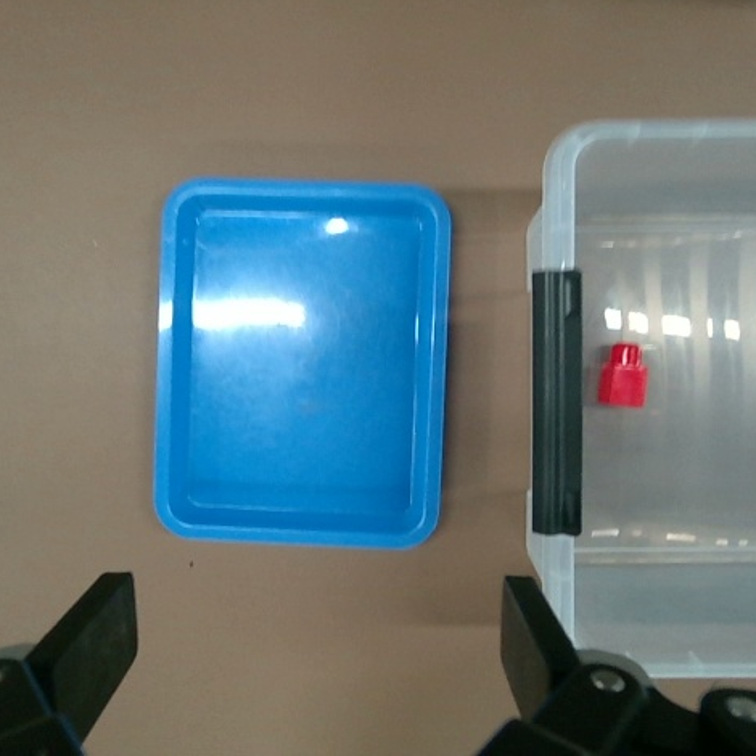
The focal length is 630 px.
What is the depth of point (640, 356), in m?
0.588
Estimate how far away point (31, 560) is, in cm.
60.7
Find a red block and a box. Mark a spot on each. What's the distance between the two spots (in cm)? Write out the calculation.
Red block: at (626, 377), depth: about 55.5 cm
Box: at (690, 555), depth: about 59.3 cm
Offset across the image: about 18.8 cm
Depth offset = 59.3 - 55.5 = 3.8 cm
Straight-line distance = sqrt(offset across the image^2 + depth offset^2) = sqrt(18.8^2 + 3.8^2) = 19.2 cm
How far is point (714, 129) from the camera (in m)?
0.413
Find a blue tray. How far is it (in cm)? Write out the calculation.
Location: (299, 390)
Edge pixels: (294, 540), (308, 182)
Size in pixels = sqrt((308 - 294)^2 + (540 - 182)^2) = 358 px
Physical size: about 32.9 cm
Distance = focal length * physical size / size in pixels = 630 * 32.9 / 358 = 57.9 cm
